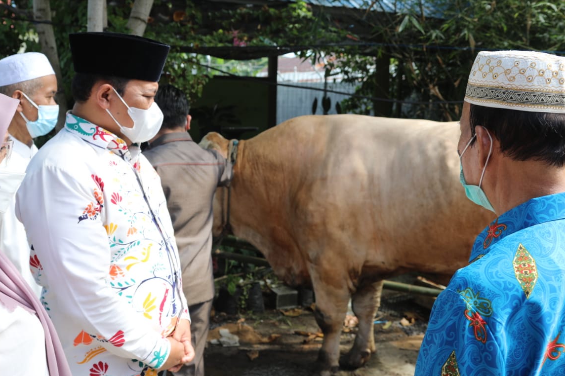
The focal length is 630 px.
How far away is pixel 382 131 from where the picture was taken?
14.2 ft

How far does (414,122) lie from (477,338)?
3.39 meters

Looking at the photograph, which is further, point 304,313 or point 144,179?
point 304,313

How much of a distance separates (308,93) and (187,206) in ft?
15.5

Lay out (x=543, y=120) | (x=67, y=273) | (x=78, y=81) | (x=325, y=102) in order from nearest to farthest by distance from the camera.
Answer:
1. (x=543, y=120)
2. (x=67, y=273)
3. (x=78, y=81)
4. (x=325, y=102)

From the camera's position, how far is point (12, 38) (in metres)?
5.76

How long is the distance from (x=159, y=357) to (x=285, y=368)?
9.42 feet

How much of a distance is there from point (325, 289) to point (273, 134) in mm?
1189

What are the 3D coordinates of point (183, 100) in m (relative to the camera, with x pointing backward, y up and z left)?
(-3.56, 0.49, 0.56)

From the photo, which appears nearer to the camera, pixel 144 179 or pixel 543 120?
pixel 543 120

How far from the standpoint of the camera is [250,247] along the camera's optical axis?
5398 millimetres

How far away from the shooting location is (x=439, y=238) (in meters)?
3.98

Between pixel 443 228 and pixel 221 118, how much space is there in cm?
394

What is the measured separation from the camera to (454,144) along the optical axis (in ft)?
13.0

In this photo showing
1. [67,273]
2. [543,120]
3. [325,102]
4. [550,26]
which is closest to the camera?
[543,120]

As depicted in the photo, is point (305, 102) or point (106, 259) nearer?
point (106, 259)

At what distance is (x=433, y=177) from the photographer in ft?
13.0

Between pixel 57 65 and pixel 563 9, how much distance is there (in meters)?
4.40

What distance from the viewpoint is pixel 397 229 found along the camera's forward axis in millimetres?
4123

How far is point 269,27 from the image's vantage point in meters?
6.21

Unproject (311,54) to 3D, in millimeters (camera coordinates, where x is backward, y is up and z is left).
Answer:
(-6397, 1350, -296)

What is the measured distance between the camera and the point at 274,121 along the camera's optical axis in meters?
7.60

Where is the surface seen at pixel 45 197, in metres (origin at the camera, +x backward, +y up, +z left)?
(-1.88, -0.03, 0.71)
